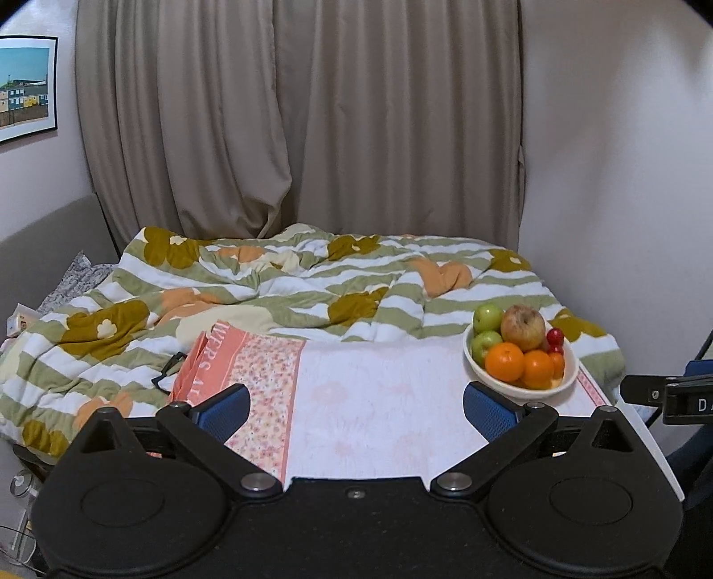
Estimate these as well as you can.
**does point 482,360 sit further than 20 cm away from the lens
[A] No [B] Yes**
B

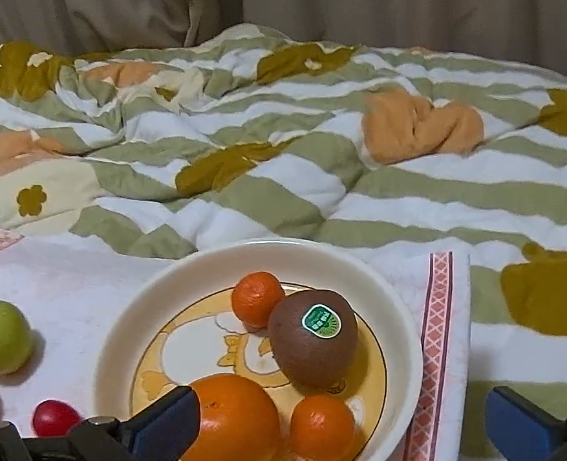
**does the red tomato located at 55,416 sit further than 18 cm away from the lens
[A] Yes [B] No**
A

